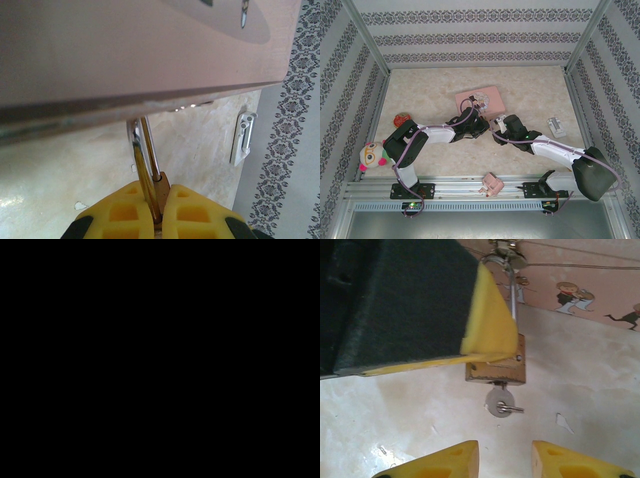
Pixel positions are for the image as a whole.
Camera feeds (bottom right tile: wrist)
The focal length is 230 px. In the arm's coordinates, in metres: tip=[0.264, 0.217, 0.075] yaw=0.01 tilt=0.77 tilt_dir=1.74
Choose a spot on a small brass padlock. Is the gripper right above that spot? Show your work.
Small brass padlock: pixel (495, 367)
Where the gripper would land: (519, 446)
Error right in the image ≈ -0.004 m
Error up in the image ≈ 0.037 m
Image right, in the arm's axes = (cos(yaw), sin(yaw)) = (cos(0.01), sin(0.01)) = (1.000, 0.010)
Image up, in the arm's axes = (-sin(yaw), cos(yaw)) = (-0.010, 1.000)
Move = error right × image right + error up × image up = -0.004 × (1.000, 0.010) + 0.037 × (-0.010, 1.000) = (-0.004, 0.037) m
Goal = tip + move = (0.264, 0.217) + (-0.004, 0.037) = (0.260, 0.254) m
Length of the move = √((-0.004)² + 0.037²) = 0.037 m
Lined up (within 0.02 m)? 0.037 ≥ 0.02, so no
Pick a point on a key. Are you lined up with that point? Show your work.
Key: pixel (500, 403)
Where the gripper would land: (519, 446)
Error right in the image ≈ -0.004 m
Error up in the image ≈ 0.021 m
Image right, in the arm's axes = (cos(yaw), sin(yaw)) = (cos(0.01), sin(0.01)) = (1.000, 0.010)
Image up, in the arm's axes = (-sin(yaw), cos(yaw)) = (-0.010, 1.000)
Move = error right × image right + error up × image up = -0.004 × (1.000, 0.010) + 0.021 × (-0.010, 1.000) = (-0.004, 0.021) m
Goal = tip + move = (0.264, 0.217) + (-0.004, 0.021) = (0.260, 0.238) m
Length of the move = √((-0.004)² + 0.021²) = 0.021 m
Lined up (within 0.02 m)? 0.021 ≥ 0.02, so no
